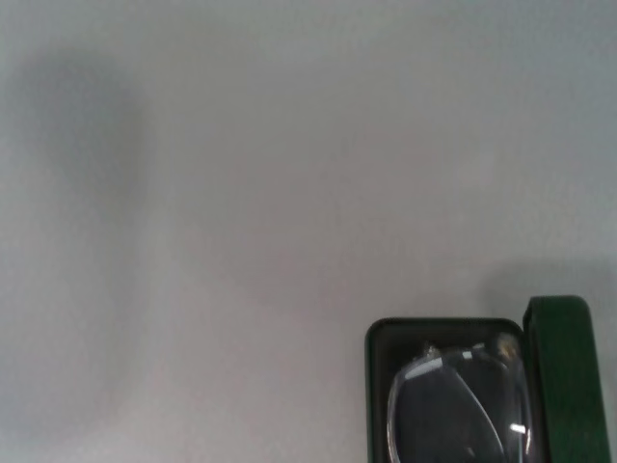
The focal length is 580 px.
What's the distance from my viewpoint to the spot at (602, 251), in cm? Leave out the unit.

28.4

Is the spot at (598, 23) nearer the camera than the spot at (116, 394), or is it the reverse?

spot at (116, 394)

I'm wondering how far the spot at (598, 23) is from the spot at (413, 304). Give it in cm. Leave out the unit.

18.5

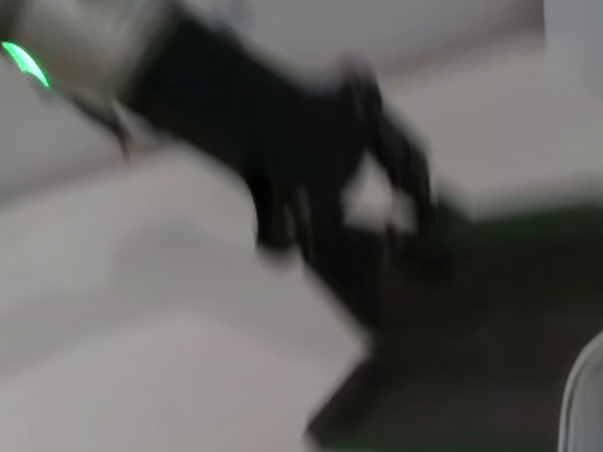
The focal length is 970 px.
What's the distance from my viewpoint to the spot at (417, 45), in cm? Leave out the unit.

89.4

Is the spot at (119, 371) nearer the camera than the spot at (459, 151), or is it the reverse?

spot at (119, 371)

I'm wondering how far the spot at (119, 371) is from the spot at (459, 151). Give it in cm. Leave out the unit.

33.0

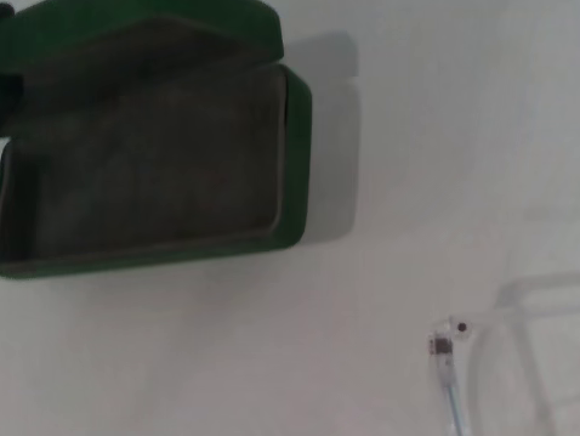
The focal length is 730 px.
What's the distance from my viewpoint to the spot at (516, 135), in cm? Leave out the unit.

29.0

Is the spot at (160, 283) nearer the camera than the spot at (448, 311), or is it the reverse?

spot at (448, 311)

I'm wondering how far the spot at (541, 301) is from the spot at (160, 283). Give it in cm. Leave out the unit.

16.6

